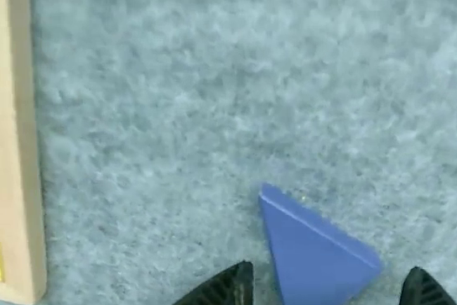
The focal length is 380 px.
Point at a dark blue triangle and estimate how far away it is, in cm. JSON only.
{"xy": [323, 266], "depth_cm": 11.8}
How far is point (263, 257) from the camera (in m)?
0.13
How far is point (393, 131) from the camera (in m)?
0.10
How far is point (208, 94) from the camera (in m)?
0.10
